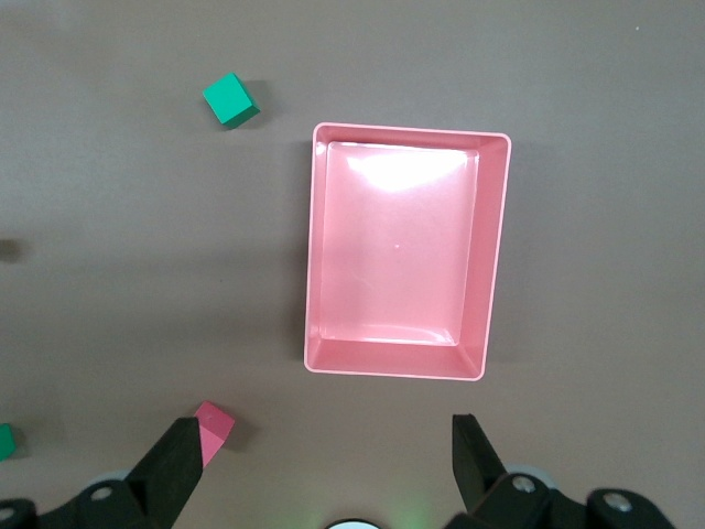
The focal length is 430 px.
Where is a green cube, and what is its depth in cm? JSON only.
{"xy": [228, 98], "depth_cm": 55.7}
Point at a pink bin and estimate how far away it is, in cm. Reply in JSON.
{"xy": [408, 201], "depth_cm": 62.4}
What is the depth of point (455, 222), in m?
0.628
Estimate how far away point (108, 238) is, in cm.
64.3
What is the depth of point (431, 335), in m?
0.664
